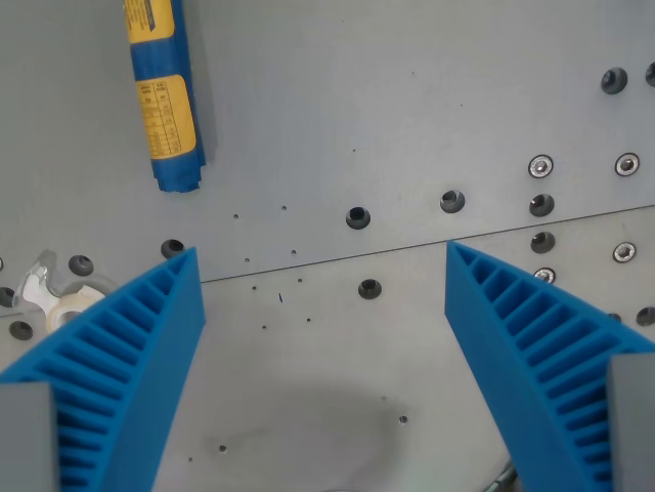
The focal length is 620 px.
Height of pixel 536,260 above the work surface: 0.0 inches.
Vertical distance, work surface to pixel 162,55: 1.2 inches.
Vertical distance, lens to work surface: 16.7 inches.
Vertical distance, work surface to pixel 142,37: 1.2 inches.
